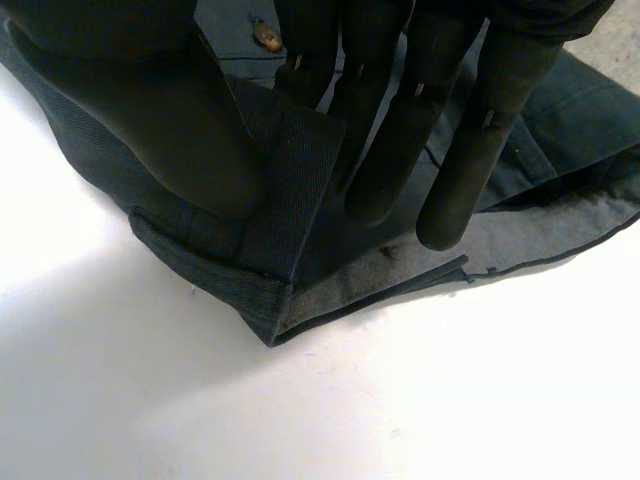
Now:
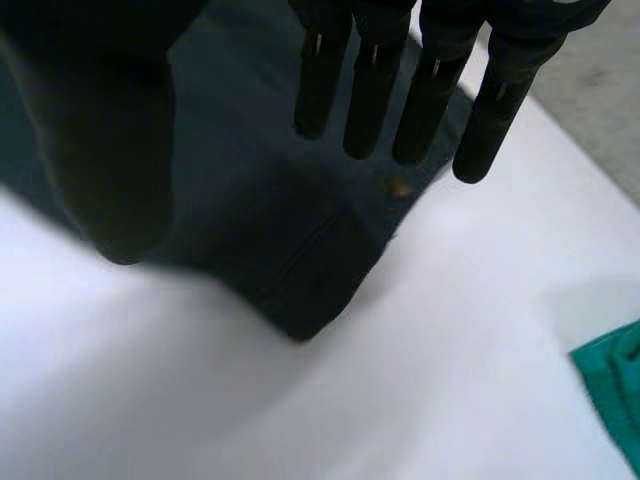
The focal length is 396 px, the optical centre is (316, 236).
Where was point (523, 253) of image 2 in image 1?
[614, 281]
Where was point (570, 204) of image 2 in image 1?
out of view
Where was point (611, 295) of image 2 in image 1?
out of view
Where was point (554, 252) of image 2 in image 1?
out of view
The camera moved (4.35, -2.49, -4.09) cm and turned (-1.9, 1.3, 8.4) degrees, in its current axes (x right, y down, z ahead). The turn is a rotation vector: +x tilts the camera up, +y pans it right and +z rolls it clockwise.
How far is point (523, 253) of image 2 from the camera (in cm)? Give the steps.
In image 1: (614, 281)
Lens distortion: small
With the camera's turn undone = (614, 281) rotated by (1.9, -1.3, -8.4) degrees = (602, 225)
Shift in x = 602 - 523 = 79 px
Pixels from centre = 602 - 316 = 286 px
Depth = (focal length × move right - pixels from centre × move ahead) / shift = (396 × 4.35 - 286 × (-4.09)) / 79 = (1722.6 - (-1169.74)) / 79 = 2892.34 / 79 = 36.6 cm
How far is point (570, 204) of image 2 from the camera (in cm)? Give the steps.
In image 1: out of view, so can't triangulate
Depth ≈ 46.7 cm
